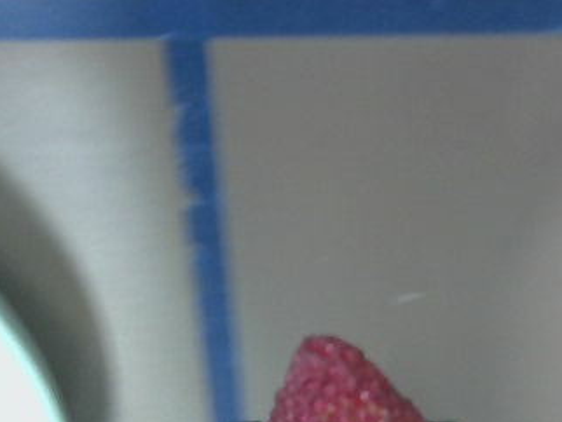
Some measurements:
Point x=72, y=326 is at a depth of 21.5 centimetres.
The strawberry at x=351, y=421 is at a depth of 12.4 centimetres.
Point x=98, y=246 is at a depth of 20.3 centimetres.
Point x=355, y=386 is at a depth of 12.8 centimetres.
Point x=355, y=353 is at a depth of 13.5 centimetres.
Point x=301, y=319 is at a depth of 21.1 centimetres.
